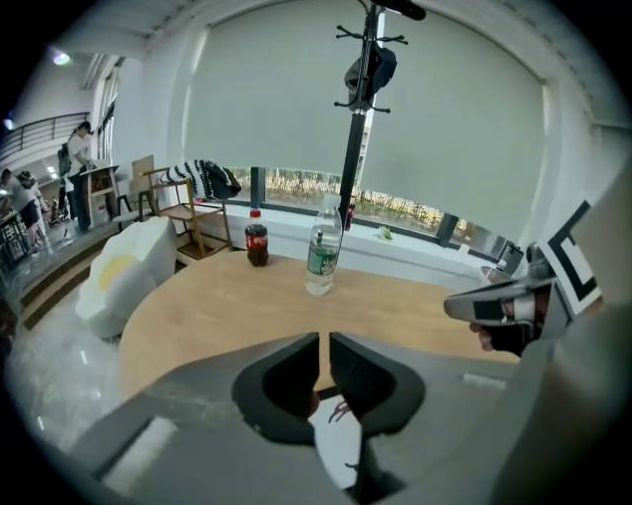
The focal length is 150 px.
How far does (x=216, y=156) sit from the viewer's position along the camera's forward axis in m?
1.058

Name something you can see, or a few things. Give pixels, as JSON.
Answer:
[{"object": "coat stand", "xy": [361, 117]}]

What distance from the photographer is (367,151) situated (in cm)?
85.3

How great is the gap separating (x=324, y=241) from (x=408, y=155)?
1.001 m

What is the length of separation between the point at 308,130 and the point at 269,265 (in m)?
0.974

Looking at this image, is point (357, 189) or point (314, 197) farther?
point (314, 197)

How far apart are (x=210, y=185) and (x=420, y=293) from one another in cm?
108.9

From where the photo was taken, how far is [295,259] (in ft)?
1.572

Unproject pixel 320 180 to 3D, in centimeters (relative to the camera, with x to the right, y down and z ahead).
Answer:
(3.5, -58.0, 114.4)

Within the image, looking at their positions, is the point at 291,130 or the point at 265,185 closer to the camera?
the point at 291,130

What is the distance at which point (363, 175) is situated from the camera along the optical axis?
0.929 meters

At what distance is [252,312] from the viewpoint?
0.919 ft

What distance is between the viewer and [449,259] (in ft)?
2.723

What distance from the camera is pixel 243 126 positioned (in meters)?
0.910

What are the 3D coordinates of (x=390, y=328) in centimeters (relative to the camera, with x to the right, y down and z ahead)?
(15.7, 16.0, 27.6)

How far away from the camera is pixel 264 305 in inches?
11.85

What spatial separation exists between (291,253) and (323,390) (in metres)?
0.965
